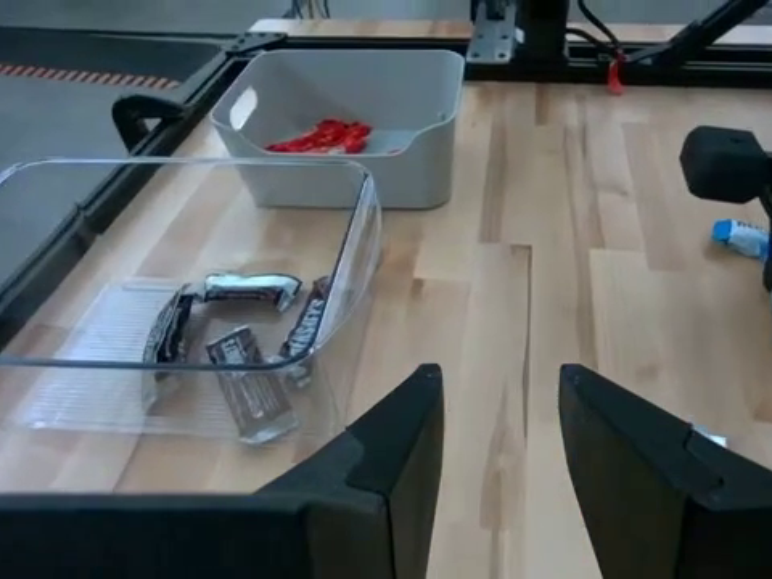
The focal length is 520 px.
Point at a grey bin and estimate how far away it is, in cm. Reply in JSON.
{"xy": [391, 89], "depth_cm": 49.5}
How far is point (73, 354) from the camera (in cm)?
34.9
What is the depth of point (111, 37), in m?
2.93
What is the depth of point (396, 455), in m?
0.07
